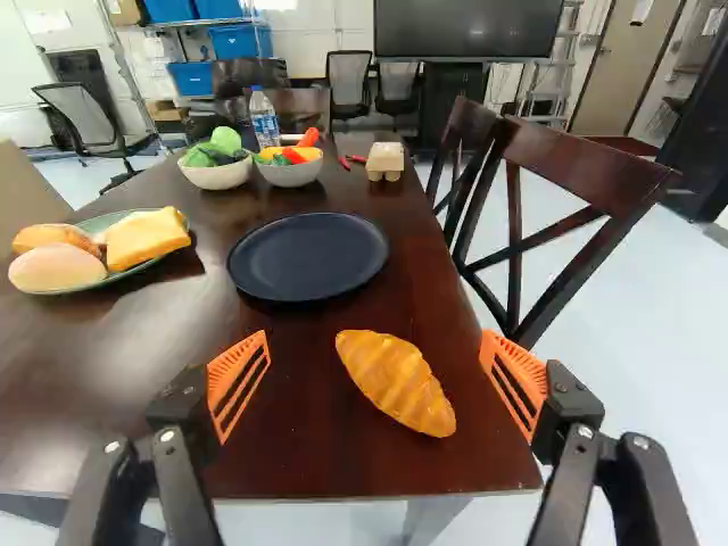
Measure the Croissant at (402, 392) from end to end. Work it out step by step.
Real size ≈ 10.9 cm
Edge pixels: (365, 331), (429, 435)
Size in the image = √((429 − 365)² + (435 − 331)²) = 122 px
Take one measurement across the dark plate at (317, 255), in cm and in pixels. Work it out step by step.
Real size ≈ 24.7 cm
Edge pixels: (227, 267), (387, 247)
Size in the image = √((387 − 227)² + (267 − 247)²) = 161 px
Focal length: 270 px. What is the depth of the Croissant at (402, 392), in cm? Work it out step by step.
Depth = focal length × real size ÷ size in the image = 270 × 10.9 ÷ 122 = 24.1 cm
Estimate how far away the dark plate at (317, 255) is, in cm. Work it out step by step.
Depth = focal length × real size ÷ size in the image = 270 × 24.7 ÷ 161 = 41.4 cm
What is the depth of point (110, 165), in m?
2.94
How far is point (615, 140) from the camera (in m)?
3.50
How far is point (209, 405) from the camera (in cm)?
11.8
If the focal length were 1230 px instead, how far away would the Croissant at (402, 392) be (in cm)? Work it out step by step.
Depth = focal length × real size ÷ size in the image = 1230 × 10.9 ÷ 122 = 109.9 cm
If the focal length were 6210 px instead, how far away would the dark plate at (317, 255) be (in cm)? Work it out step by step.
Depth = focal length × real size ÷ size in the image = 6210 × 24.7 ÷ 161 = 952.7 cm
